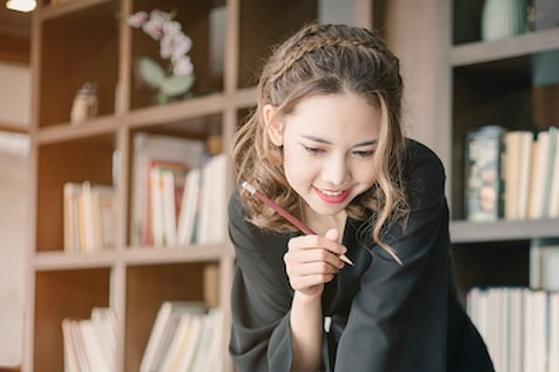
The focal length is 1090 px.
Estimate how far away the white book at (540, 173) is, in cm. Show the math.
Edge pixels: (546, 131), (533, 218)
Physical span ~ 22.5 cm
Span in pixels = sqrt((546 - 533)**2 + (218 - 131)**2) = 88 px
Distance from the camera = focal length * physical span / span in pixels = 1090 * 22.5 / 88 = 278.7 cm
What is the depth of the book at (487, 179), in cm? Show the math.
Edge pixels: (485, 126), (482, 221)
Physical span ~ 25.0 cm
Span in pixels = sqrt((485 - 482)**2 + (221 - 126)**2) = 95 px
Distance from the camera = focal length * physical span / span in pixels = 1090 * 25.0 / 95 = 286.8 cm
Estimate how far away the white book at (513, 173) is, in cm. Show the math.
Edge pixels: (518, 131), (513, 219)
Physical span ~ 23.0 cm
Span in pixels = sqrt((518 - 513)**2 + (219 - 131)**2) = 88 px
Distance from the camera = focal length * physical span / span in pixels = 1090 * 23.0 / 88 = 284.9 cm
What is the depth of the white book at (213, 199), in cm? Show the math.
Edge pixels: (218, 154), (210, 243)
Physical span ~ 28.6 cm
Span in pixels = sqrt((218 - 210)**2 + (243 - 154)**2) = 89 px
Distance from the camera = focal length * physical span / span in pixels = 1090 * 28.6 / 89 = 350.3 cm
